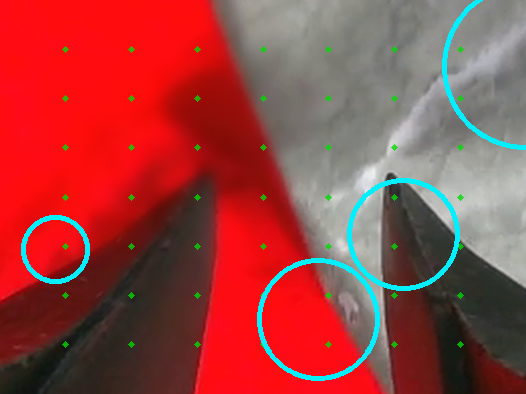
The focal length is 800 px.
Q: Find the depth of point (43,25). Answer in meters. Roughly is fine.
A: 0.15 m.
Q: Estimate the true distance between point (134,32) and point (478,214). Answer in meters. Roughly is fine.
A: 0.08 m.
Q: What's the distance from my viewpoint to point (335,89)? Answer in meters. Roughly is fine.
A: 0.15 m.
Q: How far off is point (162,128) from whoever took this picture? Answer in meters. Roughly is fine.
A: 0.16 m.
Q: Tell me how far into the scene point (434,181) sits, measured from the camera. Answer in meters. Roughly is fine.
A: 0.16 m.
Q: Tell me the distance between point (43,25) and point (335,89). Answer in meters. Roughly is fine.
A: 0.06 m.
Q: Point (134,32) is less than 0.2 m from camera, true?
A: Yes.
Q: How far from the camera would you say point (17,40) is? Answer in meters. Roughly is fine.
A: 0.15 m.
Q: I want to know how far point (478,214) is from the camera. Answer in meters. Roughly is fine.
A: 0.17 m.
